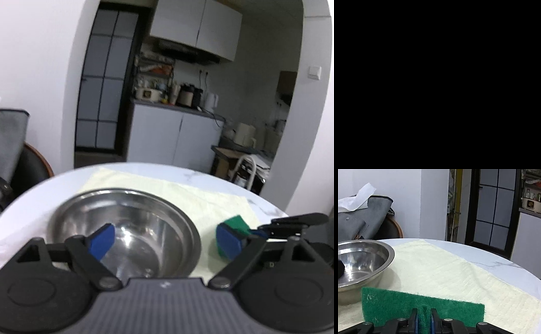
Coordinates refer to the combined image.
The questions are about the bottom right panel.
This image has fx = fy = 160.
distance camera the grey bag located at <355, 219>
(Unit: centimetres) approx. 53.5 centimetres
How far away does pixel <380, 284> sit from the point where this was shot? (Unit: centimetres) approx. 23.0 centimetres
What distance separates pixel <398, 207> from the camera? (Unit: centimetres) approx. 65.5 centimetres
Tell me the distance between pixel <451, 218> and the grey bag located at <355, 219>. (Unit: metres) approx. 1.692 metres
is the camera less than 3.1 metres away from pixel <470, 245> yes
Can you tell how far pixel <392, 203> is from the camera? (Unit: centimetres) approx. 65.9 centimetres
